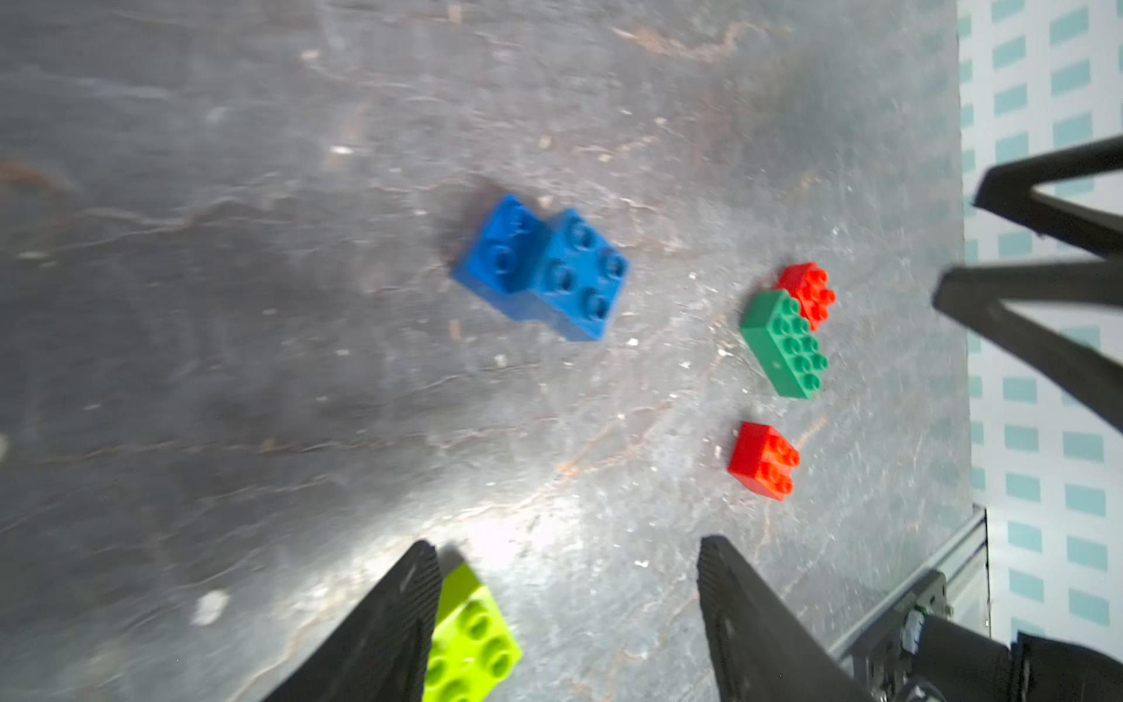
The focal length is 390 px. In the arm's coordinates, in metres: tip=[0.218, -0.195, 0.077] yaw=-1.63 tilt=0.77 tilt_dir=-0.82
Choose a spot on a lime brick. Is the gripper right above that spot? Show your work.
Lime brick: pixel (471, 638)
Where the gripper would land: (468, 493)
Gap right in the image ~ -0.007 m
Gap up in the image ~ -0.037 m
Image right, in the arm's axes = (cos(yaw), sin(yaw)) = (cos(-1.63), sin(-1.63)) = (-0.059, -0.998)
Image up, in the arm's axes = (-sin(yaw), cos(yaw)) = (0.998, -0.059)
Move = gap right * image right + gap up * image up = -0.007 * (-0.059, -0.998) + (-0.037) * (0.998, -0.059) = (-0.037, 0.009) m
Target = tip + move = (0.218, -0.195) + (-0.037, 0.009) = (0.181, -0.186) m
Length of the move = sqrt((-0.037)**2 + 0.009**2) = 0.038 m
Lined up (within 0.02 m)? 0.038 >= 0.02, so no
